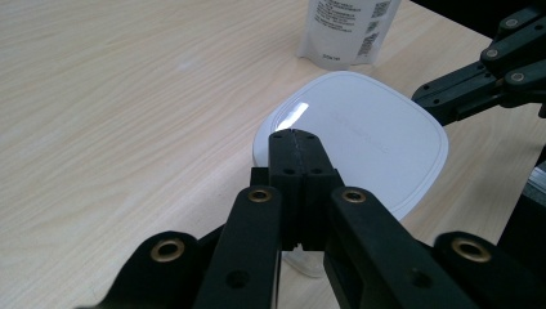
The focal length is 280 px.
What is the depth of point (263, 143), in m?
0.120
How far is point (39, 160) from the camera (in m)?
0.236
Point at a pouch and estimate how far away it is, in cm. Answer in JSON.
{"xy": [347, 28], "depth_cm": 28.4}
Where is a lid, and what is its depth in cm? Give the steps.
Pixel: (380, 129)
Edges: (276, 108), (441, 169)
Apparent size = sqrt((441 - 276)^2 + (169 - 108)^2) = 176 px
True size ≈ 7.2 cm
Distance = focal length * true size / apparent size = 280 * 7.2 / 176 = 11.5 cm
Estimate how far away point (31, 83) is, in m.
0.284
